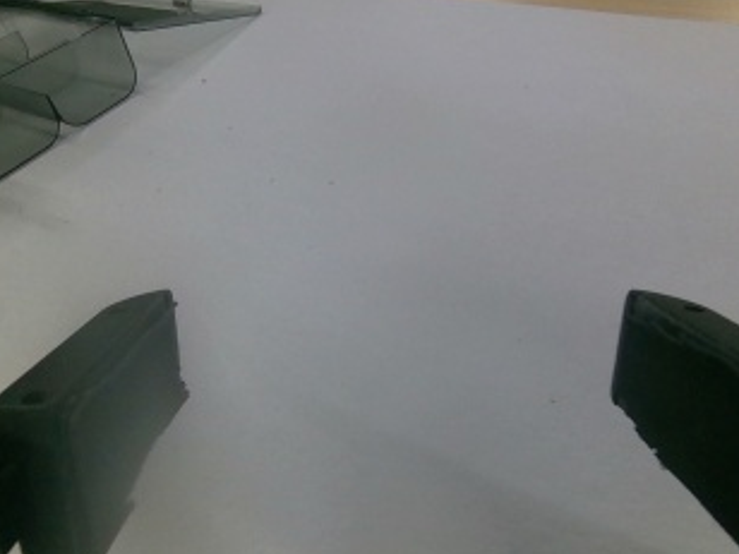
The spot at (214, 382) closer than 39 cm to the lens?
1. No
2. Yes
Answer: 2
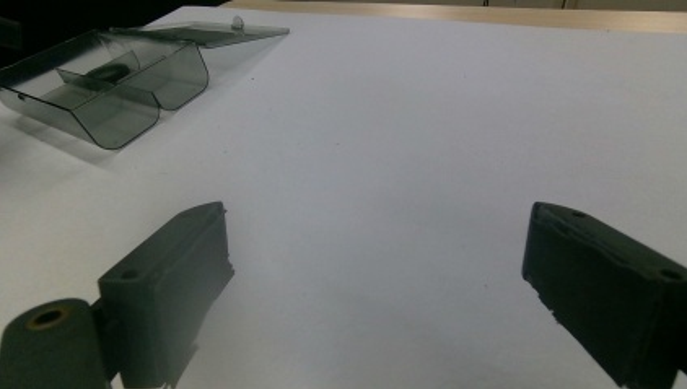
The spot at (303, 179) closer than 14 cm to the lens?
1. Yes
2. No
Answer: 2
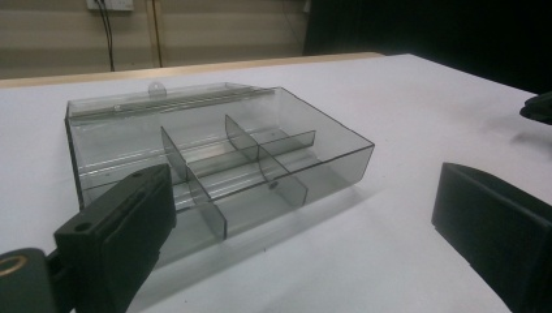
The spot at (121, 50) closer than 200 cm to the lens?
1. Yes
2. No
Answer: 1
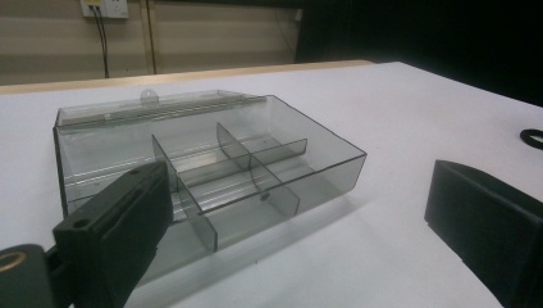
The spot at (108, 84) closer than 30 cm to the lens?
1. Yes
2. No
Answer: 2
